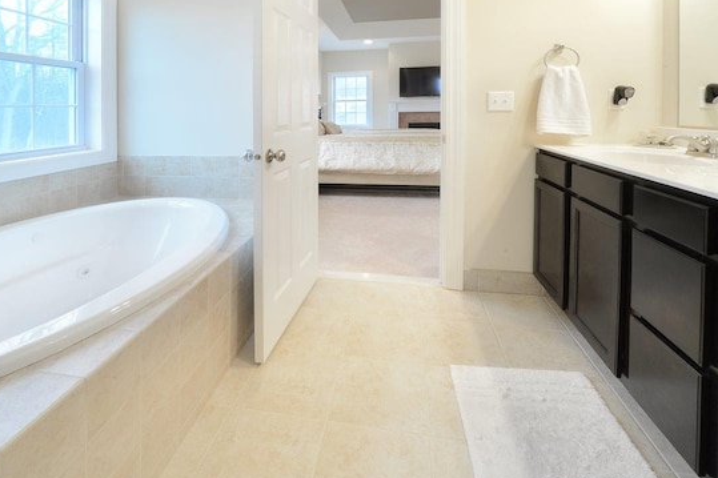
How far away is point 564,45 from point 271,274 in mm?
1977

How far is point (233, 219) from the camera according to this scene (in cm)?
244

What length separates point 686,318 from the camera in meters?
1.21

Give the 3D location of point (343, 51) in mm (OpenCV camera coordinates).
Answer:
(-355, -4142, 10137)

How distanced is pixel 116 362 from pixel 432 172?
5.06 metres

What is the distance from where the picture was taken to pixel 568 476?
1326mm

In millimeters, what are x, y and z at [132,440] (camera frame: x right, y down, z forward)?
(-557, 493, 1144)

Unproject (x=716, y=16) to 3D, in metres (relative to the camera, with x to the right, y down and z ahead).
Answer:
(1.56, -0.97, 2.05)

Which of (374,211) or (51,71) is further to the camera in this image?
(374,211)

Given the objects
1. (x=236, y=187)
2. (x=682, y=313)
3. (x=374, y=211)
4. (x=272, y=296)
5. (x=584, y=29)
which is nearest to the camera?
(x=682, y=313)

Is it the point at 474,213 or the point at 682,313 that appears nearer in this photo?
the point at 682,313

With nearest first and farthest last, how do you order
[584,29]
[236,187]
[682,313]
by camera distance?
[682,313], [584,29], [236,187]

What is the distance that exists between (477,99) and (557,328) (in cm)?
130

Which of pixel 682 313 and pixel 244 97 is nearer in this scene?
pixel 682 313

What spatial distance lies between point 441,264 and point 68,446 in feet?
7.34

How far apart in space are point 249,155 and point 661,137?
6.79ft

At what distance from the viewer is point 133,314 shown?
1.25 meters

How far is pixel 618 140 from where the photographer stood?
2556 millimetres

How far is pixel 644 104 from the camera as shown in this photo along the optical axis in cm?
251

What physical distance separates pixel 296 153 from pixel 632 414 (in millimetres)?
1713

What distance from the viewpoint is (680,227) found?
124cm

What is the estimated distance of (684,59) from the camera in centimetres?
229

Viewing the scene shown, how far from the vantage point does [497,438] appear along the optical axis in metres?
1.49
